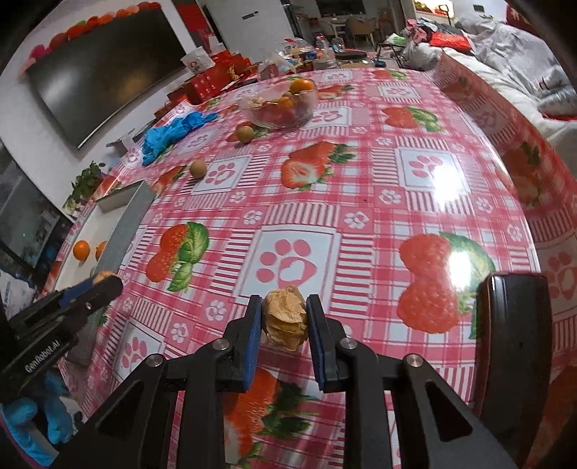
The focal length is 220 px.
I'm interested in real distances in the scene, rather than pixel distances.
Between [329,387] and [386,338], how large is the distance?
75 millimetres

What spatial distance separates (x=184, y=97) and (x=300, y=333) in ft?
6.643

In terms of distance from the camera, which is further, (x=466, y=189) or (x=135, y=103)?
(x=135, y=103)

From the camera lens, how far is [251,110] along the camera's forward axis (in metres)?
0.287

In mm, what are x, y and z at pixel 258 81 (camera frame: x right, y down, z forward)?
(-97, -655, 696)

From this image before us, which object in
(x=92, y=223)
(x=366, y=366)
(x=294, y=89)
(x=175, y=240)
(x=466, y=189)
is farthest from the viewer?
(x=92, y=223)

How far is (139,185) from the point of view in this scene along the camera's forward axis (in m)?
0.300

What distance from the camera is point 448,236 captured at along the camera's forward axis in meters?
0.138

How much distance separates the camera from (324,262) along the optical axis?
0.530 ft

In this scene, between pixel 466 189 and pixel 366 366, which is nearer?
pixel 366 366

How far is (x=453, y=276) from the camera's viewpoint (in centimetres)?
12.2

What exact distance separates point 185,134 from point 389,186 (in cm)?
46.6

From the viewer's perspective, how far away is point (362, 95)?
30.7 centimetres

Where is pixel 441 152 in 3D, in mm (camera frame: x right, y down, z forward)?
(178, -107, 186)

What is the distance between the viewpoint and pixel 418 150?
0.645 ft

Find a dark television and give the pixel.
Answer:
(105, 69)

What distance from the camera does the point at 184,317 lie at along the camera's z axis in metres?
0.172

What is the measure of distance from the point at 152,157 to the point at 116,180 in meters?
0.122
